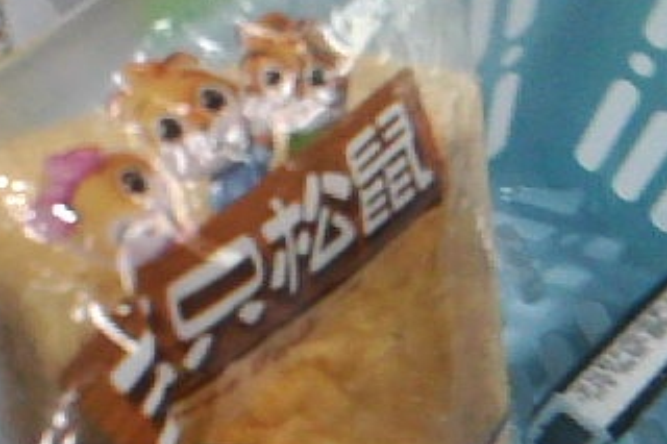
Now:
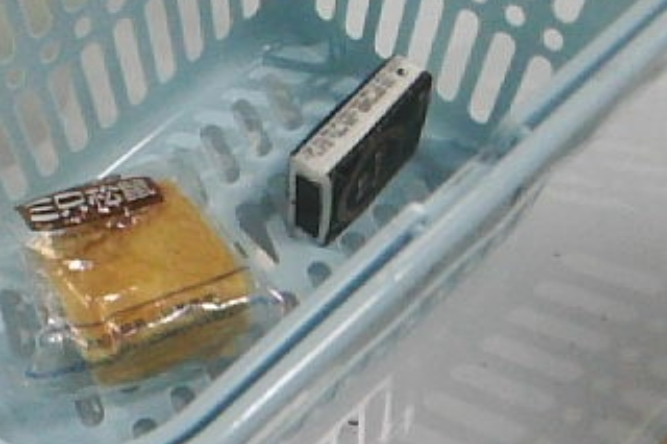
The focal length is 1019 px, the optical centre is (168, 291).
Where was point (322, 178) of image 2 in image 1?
[598, 429]
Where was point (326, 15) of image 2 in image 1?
[588, 165]
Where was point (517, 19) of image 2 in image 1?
out of view
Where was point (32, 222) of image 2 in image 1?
out of view
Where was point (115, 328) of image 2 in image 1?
out of view
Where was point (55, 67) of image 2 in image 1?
hidden
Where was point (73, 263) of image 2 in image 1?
out of view
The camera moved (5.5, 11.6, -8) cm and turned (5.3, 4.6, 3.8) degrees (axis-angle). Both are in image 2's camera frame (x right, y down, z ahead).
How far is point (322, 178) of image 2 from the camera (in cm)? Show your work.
Same point in image 1: (598, 429)
Lens distortion: small
Without the rotation = (598, 429) rotated by (-5.3, -4.6, -3.8) degrees = (521, 495)
Disparity in y = 495 − 178 = 317 px
Pixels from centre = 495 − 291 = 204 px
Depth = (focal length × move down − pixels from centre × move ahead) / disparity = (1019 × 11.6 − 204 × (-8)) / 317 = (11820.4 − (-1632)) / 317 = 13452.4 / 317 = 42.4 cm
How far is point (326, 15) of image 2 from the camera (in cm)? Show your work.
Same point in image 1: (588, 165)
Lens distortion: small
Without the rotation = (588, 165) rotated by (-5.3, -4.6, -3.8) degrees = (486, 238)
Disparity in y = 238 − 15 = 223 px
Pixels from centre = 238 − 291 = -53 px
Depth = (focal length × move down − pixels from centre × move ahead) / disparity = (1019 × 11.6 − (-53) × (-8)) / 223 = (11820.4 − 424) / 223 = 11396.4 / 223 = 51.1 cm
